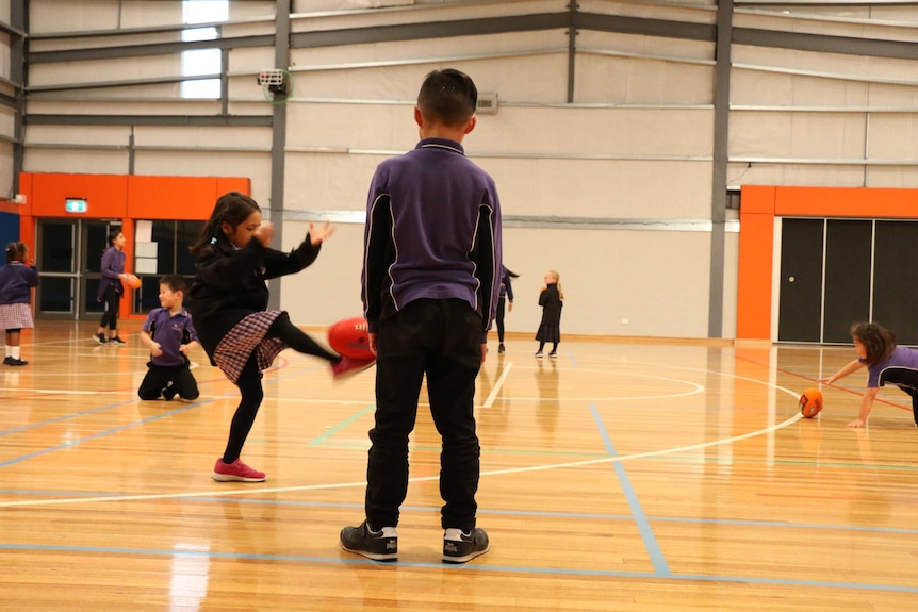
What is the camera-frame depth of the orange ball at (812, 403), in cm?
685.2
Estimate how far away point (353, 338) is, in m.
4.02
